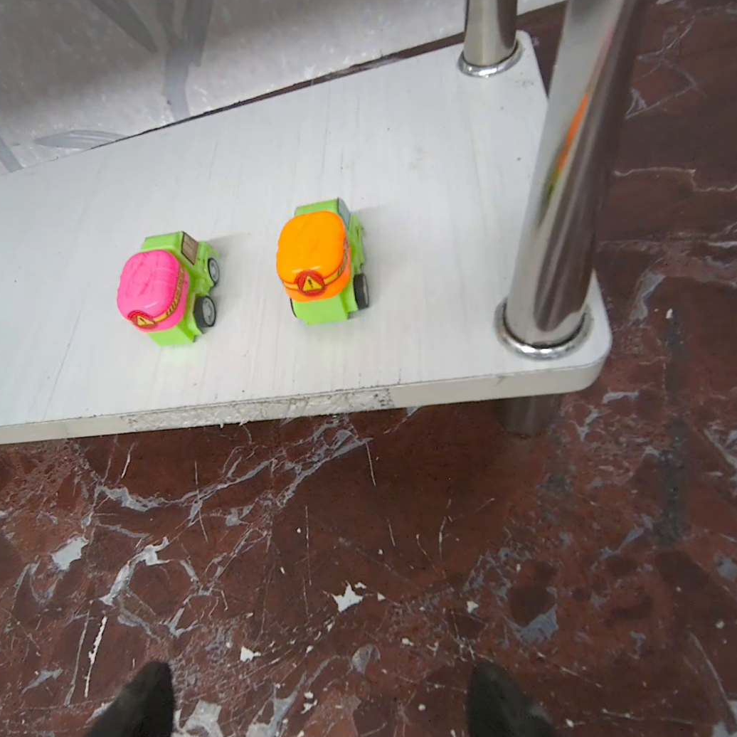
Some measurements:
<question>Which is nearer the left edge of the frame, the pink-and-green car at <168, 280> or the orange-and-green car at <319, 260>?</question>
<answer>The pink-and-green car.</answer>
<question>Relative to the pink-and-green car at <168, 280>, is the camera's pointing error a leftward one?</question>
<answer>No.</answer>
